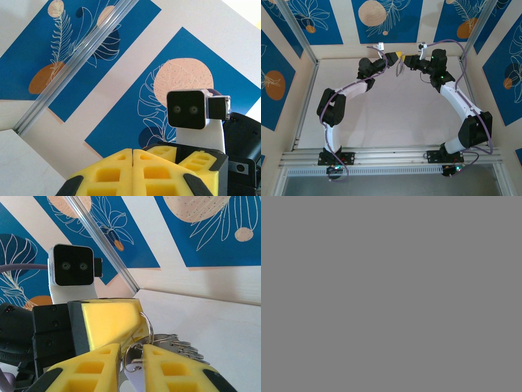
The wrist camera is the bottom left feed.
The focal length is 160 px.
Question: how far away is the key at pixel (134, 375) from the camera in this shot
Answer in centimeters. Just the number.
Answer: 10.2

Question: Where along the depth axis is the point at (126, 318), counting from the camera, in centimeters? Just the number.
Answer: 10.0

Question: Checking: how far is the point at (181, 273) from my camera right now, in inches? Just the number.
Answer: 23.3

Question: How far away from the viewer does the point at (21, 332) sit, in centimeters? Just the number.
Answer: 19.2

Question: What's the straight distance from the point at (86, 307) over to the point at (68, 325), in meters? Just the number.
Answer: 0.052

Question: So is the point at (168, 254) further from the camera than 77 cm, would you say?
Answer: no

